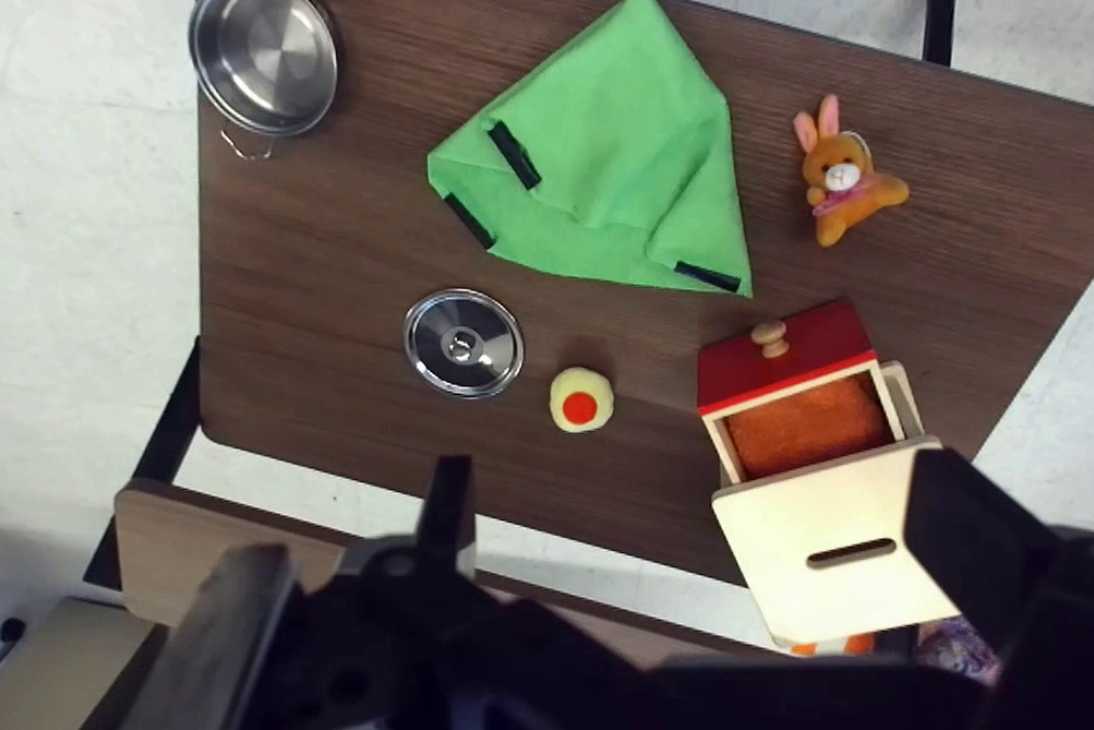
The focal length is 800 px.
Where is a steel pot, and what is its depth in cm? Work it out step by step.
Position in the image: (266, 60)
Edges: (195, 68), (338, 68)
Apparent size = 338 - 195 = 143 px
Real size ≈ 9.2 cm
Distance = focal length * real size / apparent size = 800 * 9.2 / 143 = 51.5 cm
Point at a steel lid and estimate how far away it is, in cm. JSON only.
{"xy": [465, 343], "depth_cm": 62.7}
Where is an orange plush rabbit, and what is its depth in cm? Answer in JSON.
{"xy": [837, 181], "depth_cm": 49.2}
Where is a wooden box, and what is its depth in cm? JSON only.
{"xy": [828, 535], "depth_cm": 53.7}
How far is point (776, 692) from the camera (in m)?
0.091
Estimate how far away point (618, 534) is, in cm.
71.0
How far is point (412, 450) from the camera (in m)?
0.698
